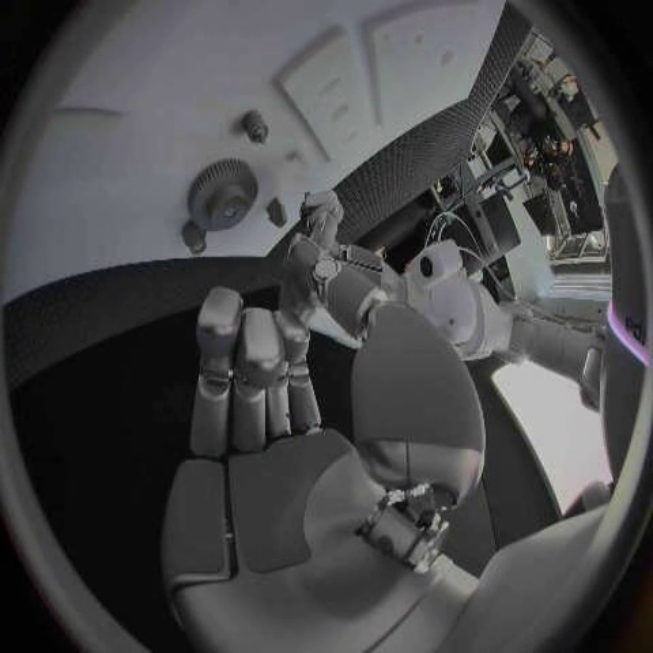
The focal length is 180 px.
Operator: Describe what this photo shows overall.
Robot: A grey robot hand fills the foreground, seen through a round fisheye view. Beyond it are a pale surface with some dark parts on it, a second robot hand and arm, and a cluttered work area at the upper right.
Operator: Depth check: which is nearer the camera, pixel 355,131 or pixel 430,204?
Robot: pixel 355,131
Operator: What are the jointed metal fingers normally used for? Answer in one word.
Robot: Grasping
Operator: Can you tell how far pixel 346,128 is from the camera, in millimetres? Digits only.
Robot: 132
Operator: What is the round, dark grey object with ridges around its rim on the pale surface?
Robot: It is a gear.
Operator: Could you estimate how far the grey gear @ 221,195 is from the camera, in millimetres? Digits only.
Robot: 111
